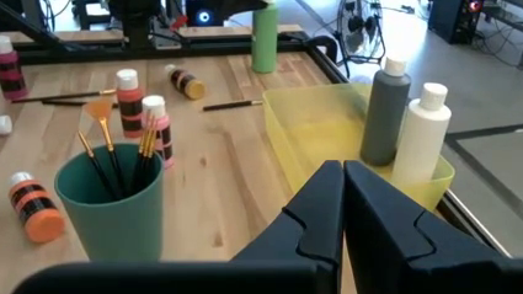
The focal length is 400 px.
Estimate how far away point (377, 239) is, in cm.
7.0
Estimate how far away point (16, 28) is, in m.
0.72
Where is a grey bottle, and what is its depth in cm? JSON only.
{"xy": [393, 80], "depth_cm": 51.7}
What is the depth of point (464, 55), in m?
3.31
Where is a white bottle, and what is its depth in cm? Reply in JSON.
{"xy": [428, 116], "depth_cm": 45.0}
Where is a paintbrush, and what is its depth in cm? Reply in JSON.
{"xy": [89, 151], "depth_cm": 36.4}
